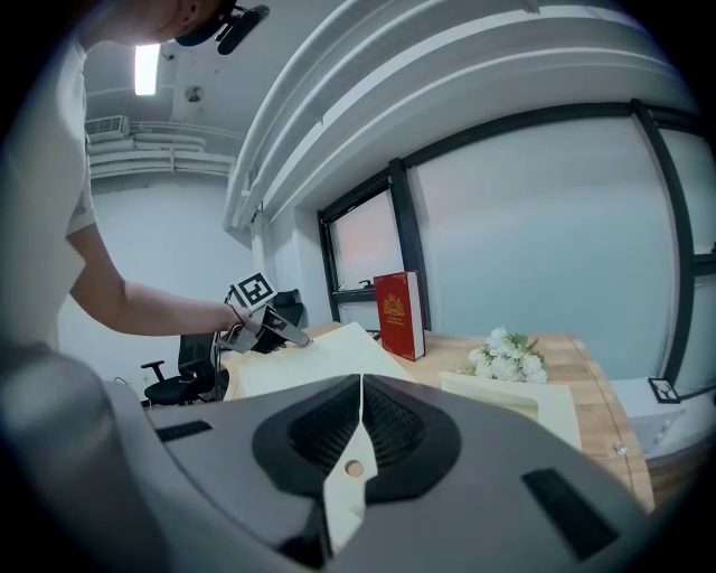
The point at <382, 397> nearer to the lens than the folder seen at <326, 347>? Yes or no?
yes
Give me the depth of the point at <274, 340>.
33.5cm
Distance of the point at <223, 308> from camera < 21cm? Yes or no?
no
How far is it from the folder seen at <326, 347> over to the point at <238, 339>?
18.1cm
